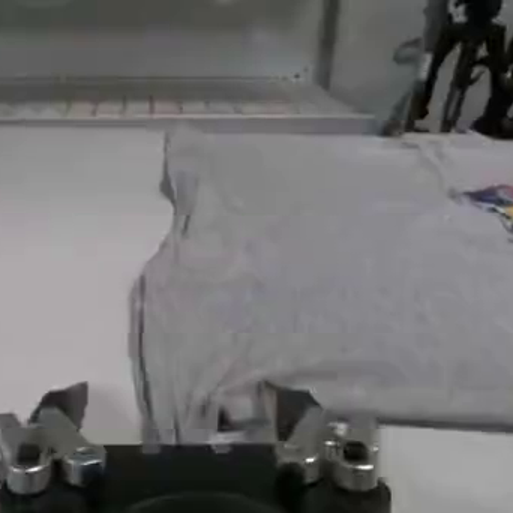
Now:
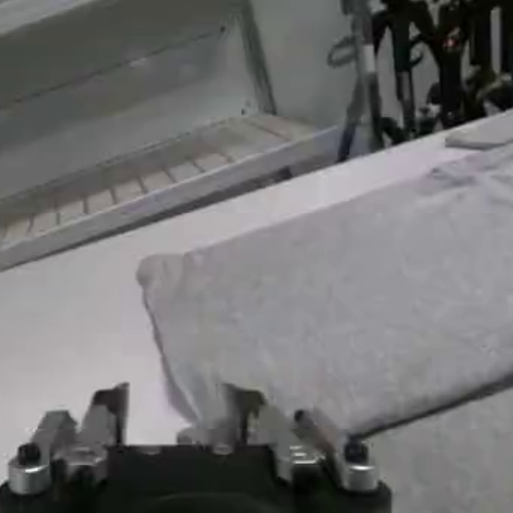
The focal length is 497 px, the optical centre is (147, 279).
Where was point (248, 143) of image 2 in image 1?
[290, 103]
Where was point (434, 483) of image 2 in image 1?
[304, 330]
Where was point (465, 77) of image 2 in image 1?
[511, 115]
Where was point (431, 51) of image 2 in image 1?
[490, 77]
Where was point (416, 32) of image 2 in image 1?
[484, 53]
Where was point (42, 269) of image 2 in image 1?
[71, 136]
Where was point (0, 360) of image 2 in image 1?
[17, 186]
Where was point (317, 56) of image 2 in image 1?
[385, 47]
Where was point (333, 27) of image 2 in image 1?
[410, 24]
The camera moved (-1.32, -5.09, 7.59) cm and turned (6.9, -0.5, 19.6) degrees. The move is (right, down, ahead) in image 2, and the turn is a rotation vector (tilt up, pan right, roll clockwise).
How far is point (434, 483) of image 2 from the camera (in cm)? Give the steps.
Match in image 1: (304, 330)
Lens distortion: small
With the camera's turn undone = (304, 330) rotated by (-6.9, 0.5, -19.6) degrees = (329, 333)
Parallax in y = 333 - 483 = -150 px
Pixels from centre = 333 - 279 = 54 px
Depth = (focal length × move down - pixels from centre × move ahead) / parallax = (497 × (-5.09) - 54 × 7.59) / (-150) = (-2529.73 - 409.86) / (-150) = -2939.59 / (-150) = 19.6 cm
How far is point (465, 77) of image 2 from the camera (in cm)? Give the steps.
Match in image 1: (511, 115)
Lens distortion: too large to triangulate
Depth by eye ≈ 104.1 cm
